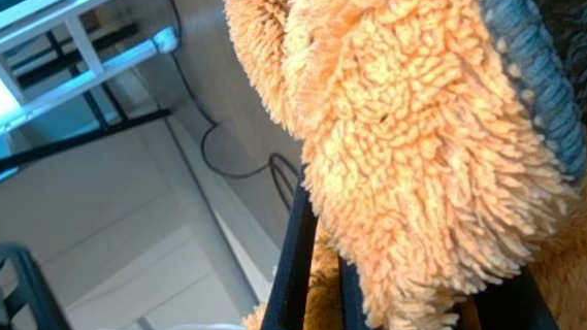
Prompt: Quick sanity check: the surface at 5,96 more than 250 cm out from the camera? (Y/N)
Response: N

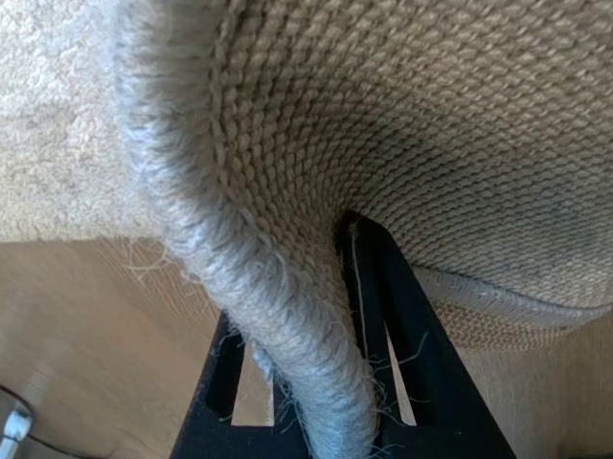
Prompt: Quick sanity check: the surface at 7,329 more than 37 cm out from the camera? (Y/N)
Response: Y

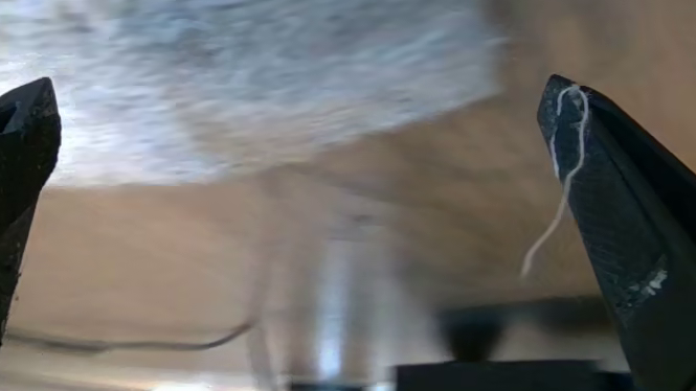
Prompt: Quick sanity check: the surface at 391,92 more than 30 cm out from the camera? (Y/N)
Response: N

